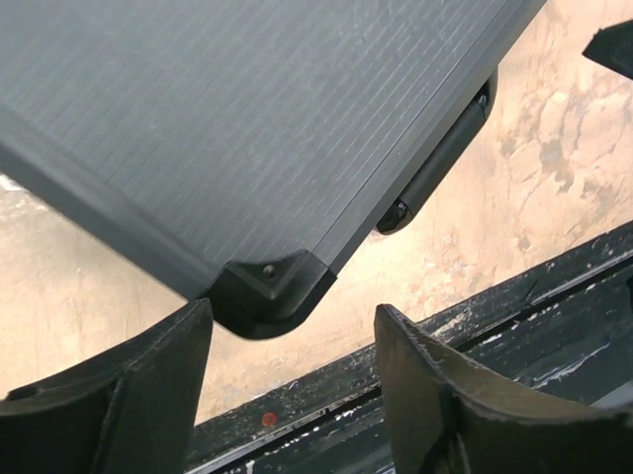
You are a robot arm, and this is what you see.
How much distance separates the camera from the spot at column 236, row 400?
Roughly 28.5 centimetres.
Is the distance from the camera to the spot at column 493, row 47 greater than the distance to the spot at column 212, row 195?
Yes
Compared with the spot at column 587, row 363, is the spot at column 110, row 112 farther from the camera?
No
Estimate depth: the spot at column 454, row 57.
It's roughly 19.1 centimetres from the lens.
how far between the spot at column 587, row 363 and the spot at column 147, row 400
Roughly 42.1 centimetres.
